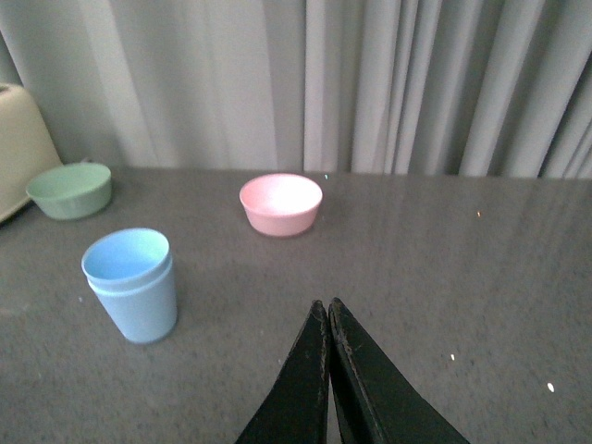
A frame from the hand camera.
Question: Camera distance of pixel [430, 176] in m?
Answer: 0.706

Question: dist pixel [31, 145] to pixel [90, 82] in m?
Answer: 0.147

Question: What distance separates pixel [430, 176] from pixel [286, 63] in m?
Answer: 0.340

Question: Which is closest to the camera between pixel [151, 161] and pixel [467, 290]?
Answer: pixel [467, 290]

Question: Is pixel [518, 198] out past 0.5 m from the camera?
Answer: Yes

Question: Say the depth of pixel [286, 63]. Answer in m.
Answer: 0.596

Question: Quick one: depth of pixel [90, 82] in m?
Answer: 0.648

